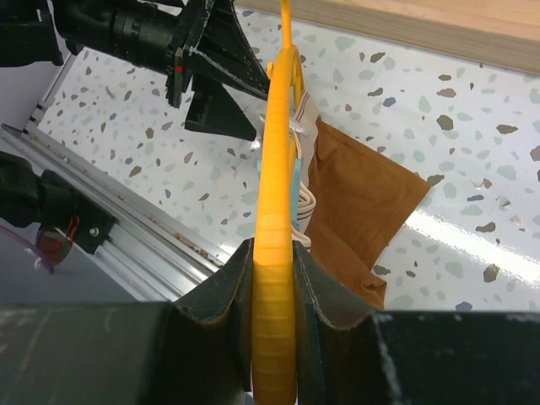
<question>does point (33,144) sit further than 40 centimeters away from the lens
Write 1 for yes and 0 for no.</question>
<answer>1</answer>
